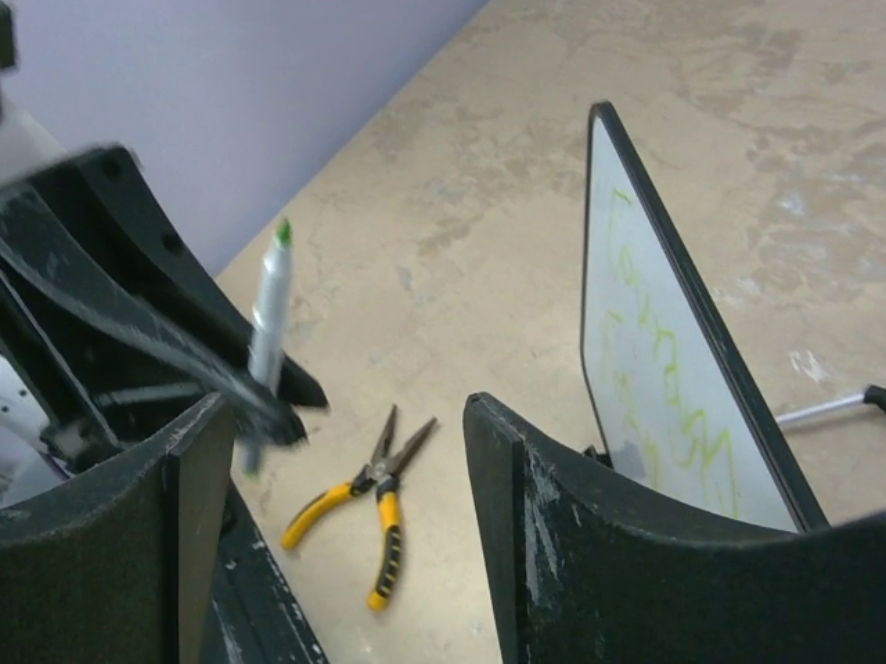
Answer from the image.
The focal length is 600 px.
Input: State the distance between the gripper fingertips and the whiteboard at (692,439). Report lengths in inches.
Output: 5.3
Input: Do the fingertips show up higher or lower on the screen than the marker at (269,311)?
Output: Lower
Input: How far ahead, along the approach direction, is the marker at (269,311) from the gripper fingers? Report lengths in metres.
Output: 0.041
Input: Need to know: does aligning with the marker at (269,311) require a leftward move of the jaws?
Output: Yes
